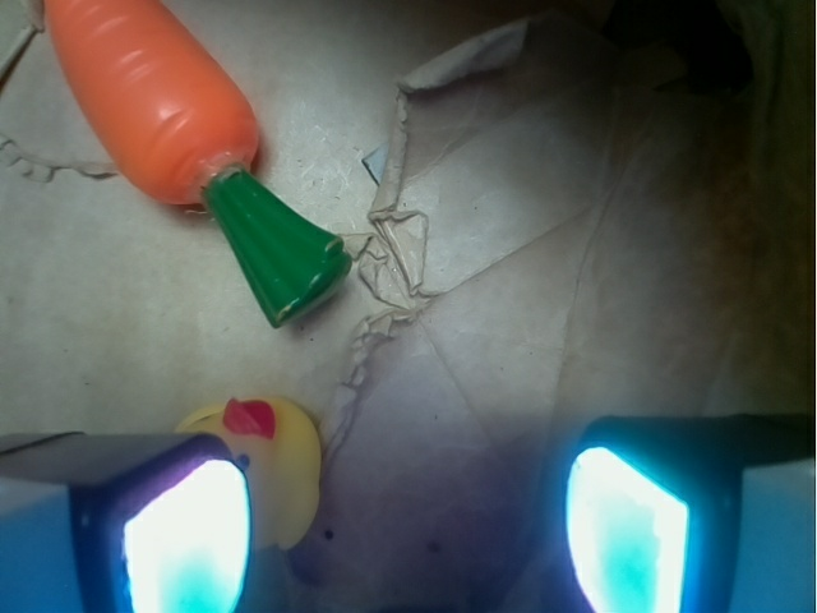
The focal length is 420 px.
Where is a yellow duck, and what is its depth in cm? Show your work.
Location: (262, 470)
Endpoints: (228, 401), (311, 520)
Span in pixels = sqrt((311 - 228)^2 + (520 - 401)^2) = 145 px
Physical span ≈ 2.9 cm
Distance from the camera = focal length * physical span / span in pixels = 420 * 2.9 / 145 = 8.4 cm
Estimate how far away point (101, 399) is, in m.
0.10
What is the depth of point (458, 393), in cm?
10.2
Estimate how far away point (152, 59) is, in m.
0.08
